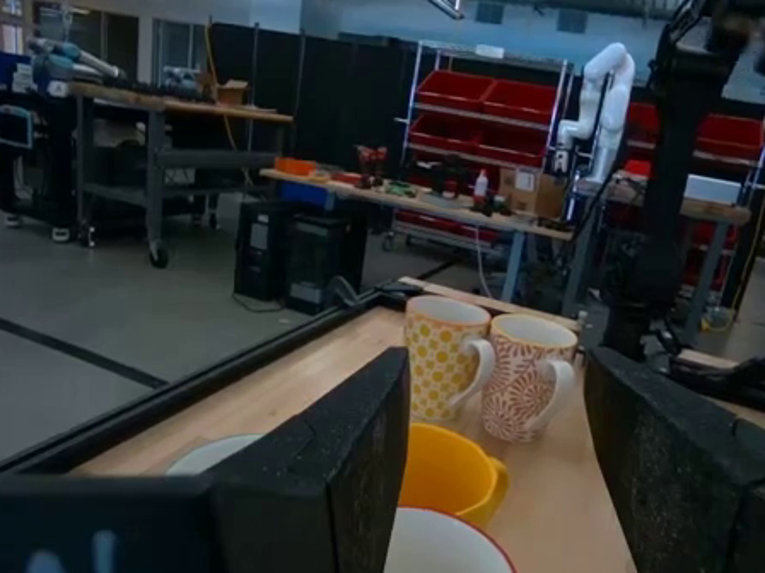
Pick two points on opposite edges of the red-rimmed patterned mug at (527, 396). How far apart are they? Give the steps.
True size: about 12.2 cm
Edge pixels: (523, 440), (536, 318)
Size in the image = sqrt((536 - 523)^2 + (440 - 318)^2) = 123 px
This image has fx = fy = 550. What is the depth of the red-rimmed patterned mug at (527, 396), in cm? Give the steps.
Depth = focal length * true size / size in the image = 550 * 12.2 / 123 = 54.6 cm
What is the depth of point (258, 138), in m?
4.828
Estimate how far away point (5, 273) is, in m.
3.290
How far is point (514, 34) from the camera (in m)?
5.121
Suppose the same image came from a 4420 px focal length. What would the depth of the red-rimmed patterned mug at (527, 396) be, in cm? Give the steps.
Depth = focal length * true size / size in the image = 4420 * 12.2 / 123 = 438.4 cm
